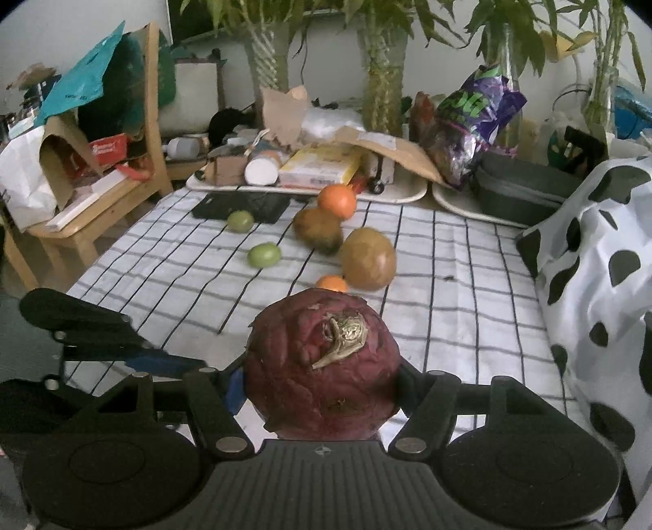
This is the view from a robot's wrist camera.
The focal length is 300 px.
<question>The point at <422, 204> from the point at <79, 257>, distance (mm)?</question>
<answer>Looks like 799 mm.</answer>
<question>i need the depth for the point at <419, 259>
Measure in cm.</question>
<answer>32.9 cm from the camera.</answer>
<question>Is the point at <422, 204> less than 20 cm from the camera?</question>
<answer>No</answer>
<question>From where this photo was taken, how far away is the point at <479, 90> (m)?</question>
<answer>0.337 m.</answer>
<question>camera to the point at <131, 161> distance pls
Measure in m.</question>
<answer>The point at <131, 161> sits about 0.736 m away.</answer>
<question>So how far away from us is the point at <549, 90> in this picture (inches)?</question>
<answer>Around 24.8 in.</answer>
